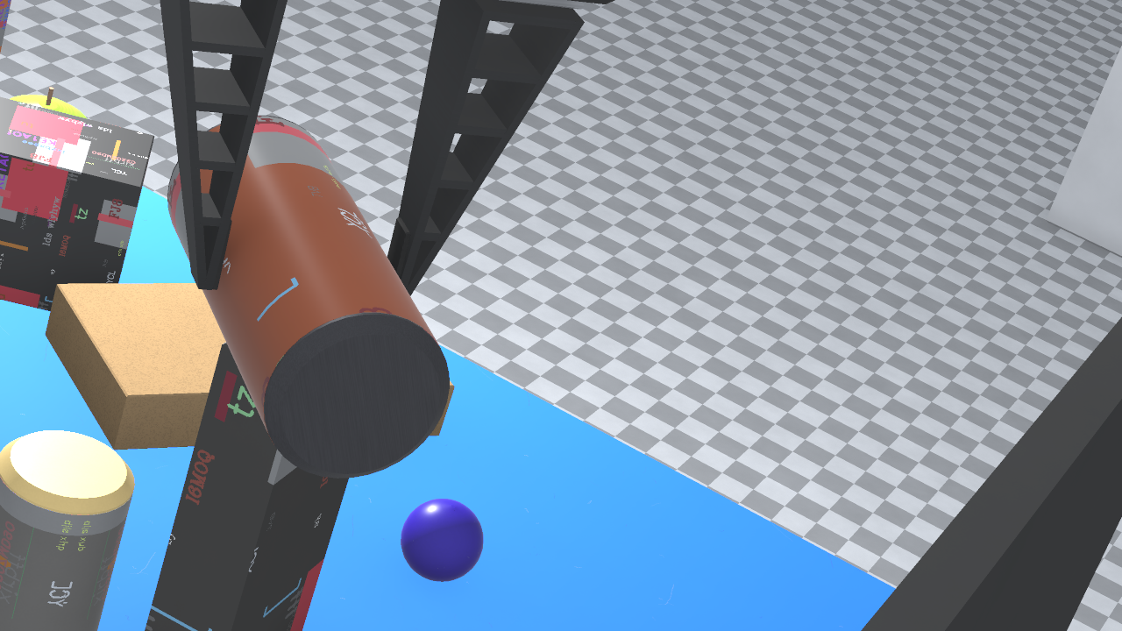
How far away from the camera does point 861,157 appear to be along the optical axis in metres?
3.67

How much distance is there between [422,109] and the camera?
74.2 cm

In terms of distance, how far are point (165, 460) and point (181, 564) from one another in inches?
7.62

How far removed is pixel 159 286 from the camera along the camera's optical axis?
4.319 feet

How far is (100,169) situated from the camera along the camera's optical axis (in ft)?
4.25

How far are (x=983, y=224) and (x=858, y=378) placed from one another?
616 mm

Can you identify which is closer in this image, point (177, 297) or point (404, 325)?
point (404, 325)

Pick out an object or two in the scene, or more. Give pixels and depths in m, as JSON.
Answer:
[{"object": "ball", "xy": [442, 540], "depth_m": 1.192}]

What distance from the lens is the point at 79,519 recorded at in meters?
0.95

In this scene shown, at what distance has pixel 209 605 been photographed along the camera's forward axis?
1051 mm

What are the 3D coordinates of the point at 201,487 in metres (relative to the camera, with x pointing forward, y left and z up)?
(1.033, 0.147, -0.070)

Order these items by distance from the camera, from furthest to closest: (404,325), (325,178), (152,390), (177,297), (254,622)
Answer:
(177,297) → (152,390) → (254,622) → (325,178) → (404,325)

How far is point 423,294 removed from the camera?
2.92m

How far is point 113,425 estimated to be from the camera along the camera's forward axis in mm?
1231

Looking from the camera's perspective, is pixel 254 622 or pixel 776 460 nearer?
pixel 254 622

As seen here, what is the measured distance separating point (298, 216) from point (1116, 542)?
229.4 cm

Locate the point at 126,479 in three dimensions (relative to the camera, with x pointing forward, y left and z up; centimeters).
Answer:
(97.5, 16.8, -6.3)

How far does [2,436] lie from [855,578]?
44.7cm
